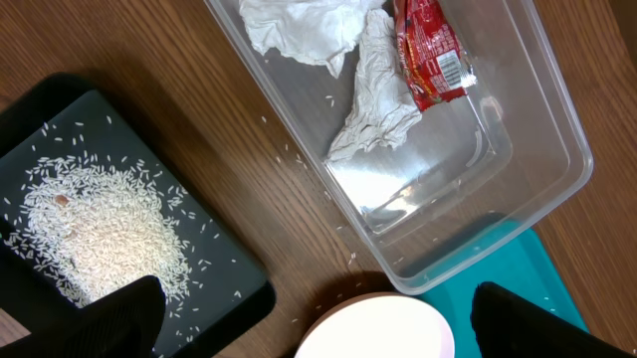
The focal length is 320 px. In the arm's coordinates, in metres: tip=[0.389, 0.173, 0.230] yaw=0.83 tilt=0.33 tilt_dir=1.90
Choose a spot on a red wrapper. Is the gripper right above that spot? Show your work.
Red wrapper: at (439, 78)
Where the gripper would land: (281, 173)
Gap right in the picture ≈ 0.138 m
Gap up in the picture ≈ 0.091 m
Picture right, in the arm's axes = (cos(yaw), sin(yaw)) = (cos(0.83), sin(0.83)) = (0.675, 0.738)
Picture up, in the arm's axes = (-sin(yaw), cos(yaw)) = (-0.738, 0.675)
Move = gap right × picture right + gap up × picture up = 0.138 × (0.675, 0.738) + 0.091 × (-0.738, 0.675) = (0.026, 0.163) m
Target = tip + move = (0.389, 0.173) + (0.026, 0.163) = (0.415, 0.336) m
Length of the move = √(0.026² + 0.163²) = 0.165 m
Lined up (within 0.02 m)? 0.165 ≥ 0.02, so no
